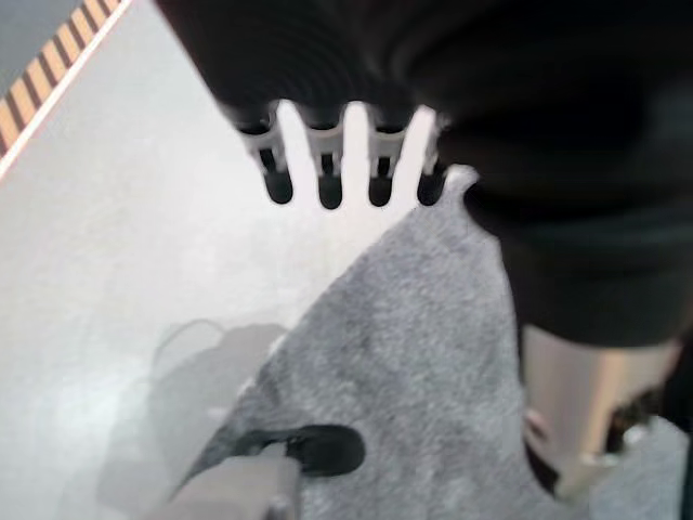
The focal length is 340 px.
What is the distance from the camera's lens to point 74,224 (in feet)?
2.067

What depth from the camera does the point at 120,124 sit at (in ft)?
2.362

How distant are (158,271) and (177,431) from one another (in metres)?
0.279

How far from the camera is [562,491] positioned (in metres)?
0.070

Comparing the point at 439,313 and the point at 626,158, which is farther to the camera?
the point at 439,313

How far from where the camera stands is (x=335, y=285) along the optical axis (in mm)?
657

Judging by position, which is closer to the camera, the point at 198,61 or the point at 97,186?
the point at 198,61

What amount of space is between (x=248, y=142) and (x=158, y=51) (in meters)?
0.954

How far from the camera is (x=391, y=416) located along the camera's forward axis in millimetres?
588

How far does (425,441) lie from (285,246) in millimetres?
438

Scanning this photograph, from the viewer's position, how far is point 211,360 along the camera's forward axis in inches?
22.89

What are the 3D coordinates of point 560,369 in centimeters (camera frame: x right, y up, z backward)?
(3.8, -1.6, -6.3)

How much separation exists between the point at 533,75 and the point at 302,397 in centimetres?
59.1

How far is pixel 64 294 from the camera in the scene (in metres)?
0.585

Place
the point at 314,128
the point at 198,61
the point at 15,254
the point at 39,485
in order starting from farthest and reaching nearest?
the point at 15,254 > the point at 39,485 > the point at 314,128 > the point at 198,61

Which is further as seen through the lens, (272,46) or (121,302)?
(121,302)

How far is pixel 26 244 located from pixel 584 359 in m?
0.834

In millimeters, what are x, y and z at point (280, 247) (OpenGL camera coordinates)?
(-144, 66, -670)

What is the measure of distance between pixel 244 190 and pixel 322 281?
255 millimetres

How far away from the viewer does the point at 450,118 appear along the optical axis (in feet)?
0.179

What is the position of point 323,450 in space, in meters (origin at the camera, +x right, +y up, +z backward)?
(-0.047, -0.263, -0.529)

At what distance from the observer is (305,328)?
619mm

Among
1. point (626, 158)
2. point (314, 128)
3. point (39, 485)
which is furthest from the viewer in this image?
point (39, 485)
